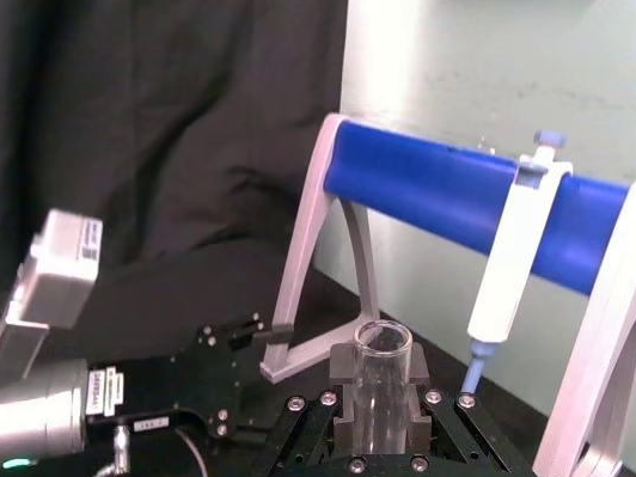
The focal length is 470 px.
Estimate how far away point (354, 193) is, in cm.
44.5
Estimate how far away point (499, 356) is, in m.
0.91
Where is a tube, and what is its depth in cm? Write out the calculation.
Position in the image: (383, 342)
Edge pixels: (354, 386), (407, 388)
Size in the image = √((407 - 354)² + (388 - 386)²) = 53 px
Real size ≈ 1.5 cm
Depth = focal length · real size / size in the image = 470 · 1.5 / 53 = 13.3 cm
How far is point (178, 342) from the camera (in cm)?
57.5
